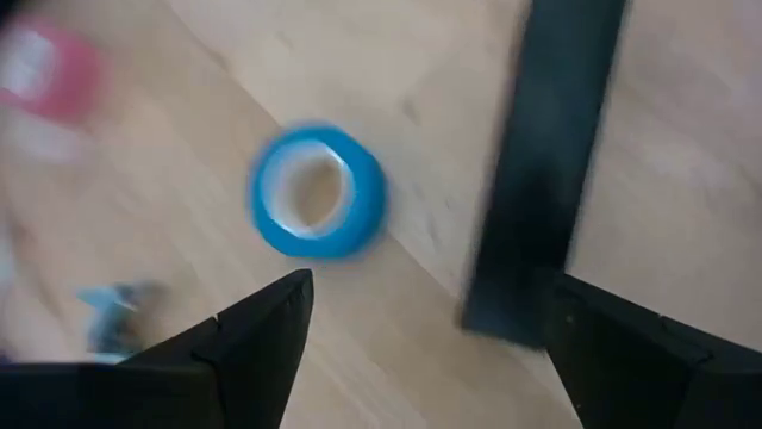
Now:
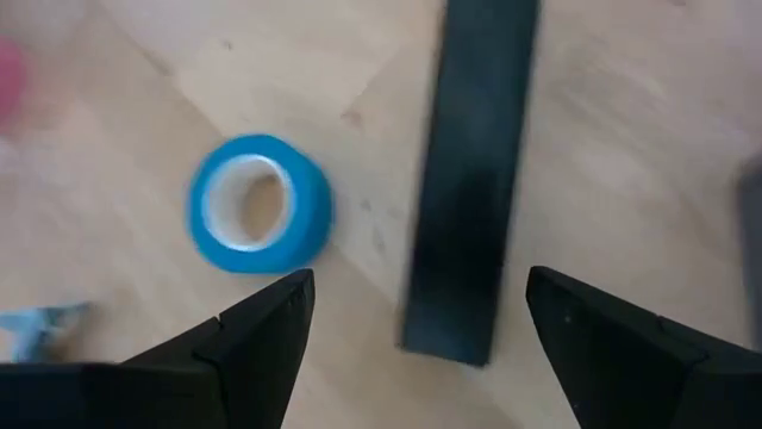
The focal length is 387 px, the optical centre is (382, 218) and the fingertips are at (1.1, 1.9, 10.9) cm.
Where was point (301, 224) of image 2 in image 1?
[357, 213]
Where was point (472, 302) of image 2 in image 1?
[531, 290]
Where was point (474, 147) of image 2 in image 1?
[545, 143]
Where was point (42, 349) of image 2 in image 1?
[114, 323]
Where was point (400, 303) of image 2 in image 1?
[461, 288]
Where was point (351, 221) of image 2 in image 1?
[405, 210]
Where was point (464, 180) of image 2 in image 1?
[530, 172]
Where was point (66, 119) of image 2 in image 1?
[133, 112]
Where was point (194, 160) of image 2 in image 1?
[252, 150]
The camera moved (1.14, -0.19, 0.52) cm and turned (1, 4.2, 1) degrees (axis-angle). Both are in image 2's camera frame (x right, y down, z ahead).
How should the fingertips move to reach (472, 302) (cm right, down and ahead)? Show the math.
In image 1: (531, 290)
Lens distortion: small
Corrected for the turn = (531, 290) rotated by (-1, -4.2, -1) degrees = (501, 293)
Disparity in x = 501 - 472 = 29 px
Pixels from centre = 501 - 382 = 119 px
Depth = (focal length · move right - pixels from centre · move ahead) / disparity = (387 · 1.14 - 119 · 0.52) / 29 = (441.18 - 61.88) / 29 = 379.3 / 29 = 13.1 cm
Right of the camera = (x - centre x) · depth / focal length = (472 - 382) · 13.1 / 387 = 3.0 cm
Down from the camera = (y - centre y) · depth / focal length = (302 - 218) · 13.1 / 387 = 2.8 cm
Offset = (right, down, depth) - fingertips = (3.0, 2.8, 13.1) - (1.1, 1.9, 10.9) = (1.9, 0.9, 2.2) cm
Would closing now pinch that exact spot? no
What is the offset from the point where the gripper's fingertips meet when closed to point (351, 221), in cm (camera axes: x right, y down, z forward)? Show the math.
In image 1: (405, 210)
Lens distortion: small
Corrected for the turn = (405, 210) rotated by (-1, -4.2, -1) degrees = (377, 217)
Disparity in x = 377 - 351 = 26 px
Pixels from centre = 377 - 382 = -5 px
Depth = (focal length · move right - pixels from centre · move ahead) / disparity = (387 · 1.14 - (-5) · 0.52) / 26 = (441.18 - (-2.6)) / 26 = 443.78 / 26 = 17.1 cm
Right of the camera = (x - centre x) · depth / focal length = (351 - 382) · 17.1 / 387 = -1.4 cm
Down from the camera = (y - centre y) · depth / focal length = (221 - 218) · 17.1 / 387 = 0.1 cm
Offset = (right, down, depth) - fingertips = (-1.4, 0.1, 17.1) - (1.1, 1.9, 10.9) = (-2.5, -1.8, 6.2) cm
Would closing now pinch that exact spot? no
